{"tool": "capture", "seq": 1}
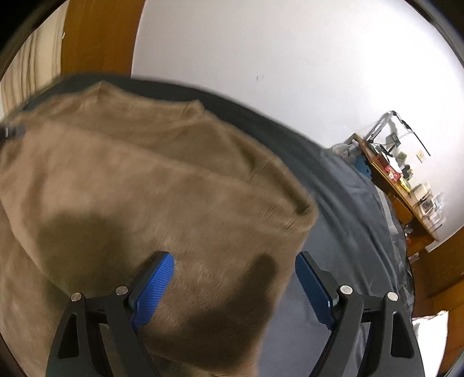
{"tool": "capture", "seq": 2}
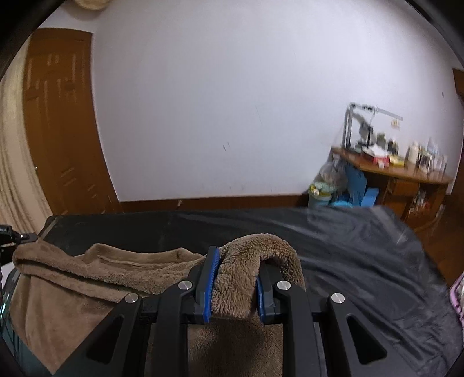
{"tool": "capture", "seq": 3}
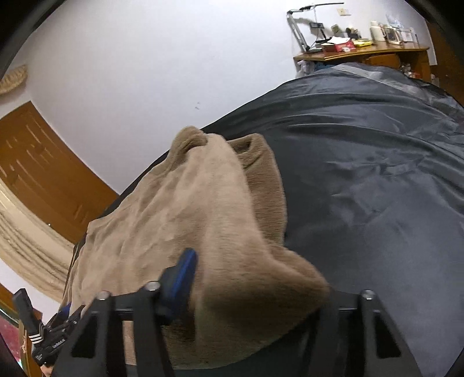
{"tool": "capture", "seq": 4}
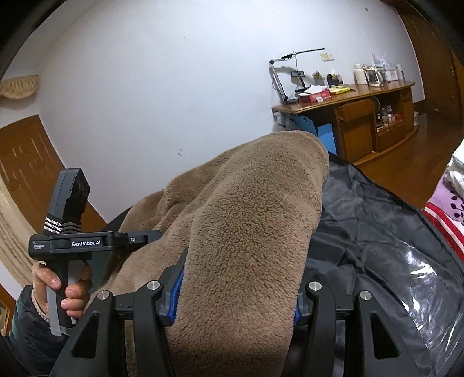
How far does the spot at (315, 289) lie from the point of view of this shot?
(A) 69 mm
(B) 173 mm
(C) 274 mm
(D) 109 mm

(A)

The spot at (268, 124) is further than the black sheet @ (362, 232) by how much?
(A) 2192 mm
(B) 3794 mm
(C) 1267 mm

(C)

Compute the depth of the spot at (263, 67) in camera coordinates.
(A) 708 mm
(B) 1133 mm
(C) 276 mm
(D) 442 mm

(B)

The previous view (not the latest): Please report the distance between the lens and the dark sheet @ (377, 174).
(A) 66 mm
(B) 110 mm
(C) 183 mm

(B)

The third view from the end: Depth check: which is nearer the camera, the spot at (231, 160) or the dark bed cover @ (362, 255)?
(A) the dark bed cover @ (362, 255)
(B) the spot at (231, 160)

(A)

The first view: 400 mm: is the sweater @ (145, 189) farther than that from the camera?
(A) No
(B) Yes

(A)

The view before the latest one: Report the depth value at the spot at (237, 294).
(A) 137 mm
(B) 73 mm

(B)

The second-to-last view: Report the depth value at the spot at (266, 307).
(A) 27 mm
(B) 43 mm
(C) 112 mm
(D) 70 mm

(D)

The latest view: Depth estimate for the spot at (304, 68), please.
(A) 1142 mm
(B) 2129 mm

(A)

